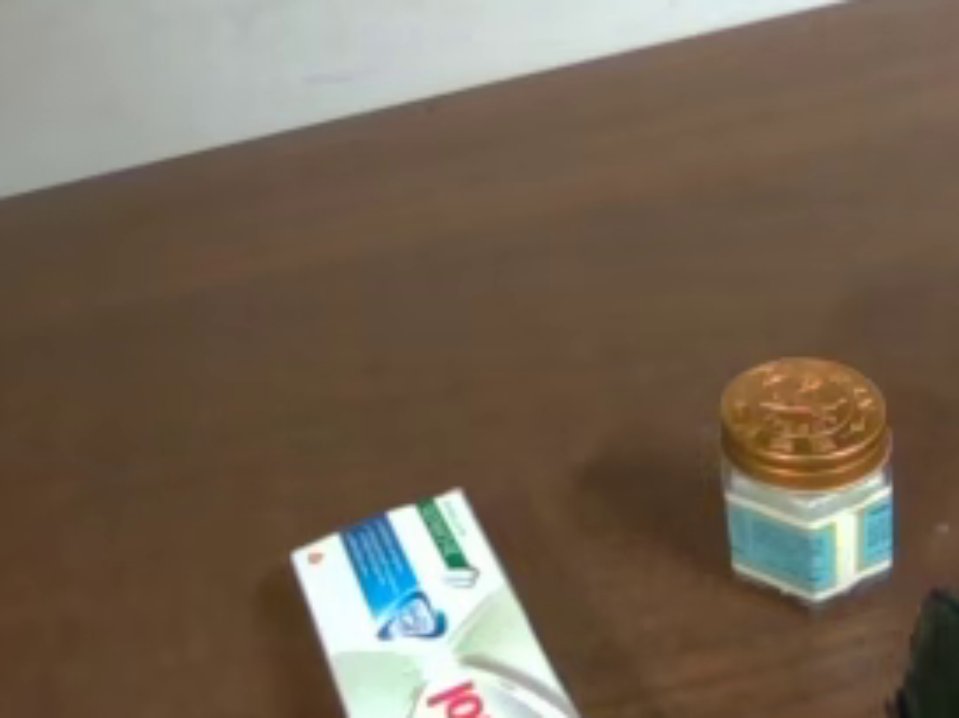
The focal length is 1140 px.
[request] I'm wondering whether the small gold-lidded jar is less wide than 2 cm.
A: No
B: Yes
[reply] A: No
[request] What's the end-to-end length of the small gold-lidded jar?
A: 28 cm
B: 13 cm
C: 6 cm
[reply] C: 6 cm
